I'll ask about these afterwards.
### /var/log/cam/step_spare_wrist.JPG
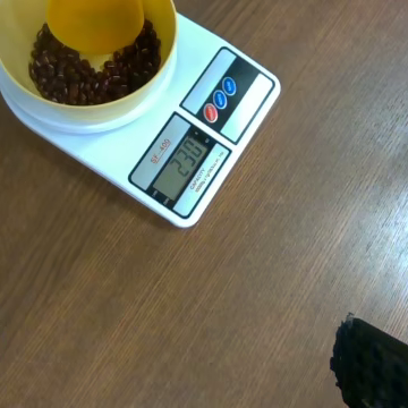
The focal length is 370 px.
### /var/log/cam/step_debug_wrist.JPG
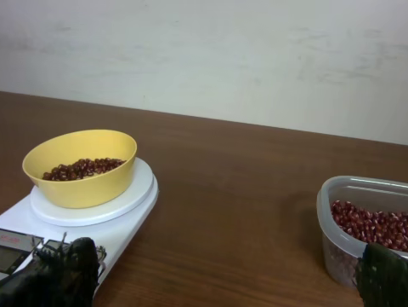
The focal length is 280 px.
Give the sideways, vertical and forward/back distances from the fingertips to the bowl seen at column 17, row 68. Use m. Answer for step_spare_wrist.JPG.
Left by 0.107 m; up by 0.045 m; forward by 0.201 m.
